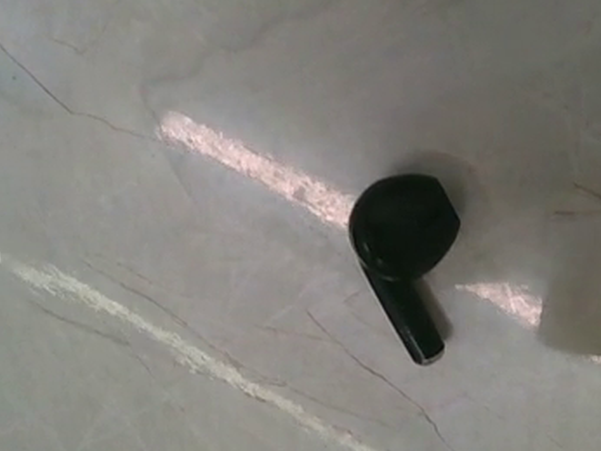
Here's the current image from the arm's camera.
Question: How far away from the viewer does the point at (x=84, y=0) sit in meters? Answer in JSON.
Answer: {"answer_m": 0.118}

Question: I'd like to know which is nearer the camera: the point at (x=336, y=436) or the point at (x=332, y=33). Answer in JSON.
Answer: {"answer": "point at (x=332, y=33)"}

Question: Is it the case that the point at (x=487, y=125) is closer to the camera than the point at (x=73, y=177)? Answer in JSON.
Answer: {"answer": true}

Question: How far does the camera sit from the point at (x=374, y=26) in meters? Answer in JSON.
Answer: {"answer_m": 0.099}

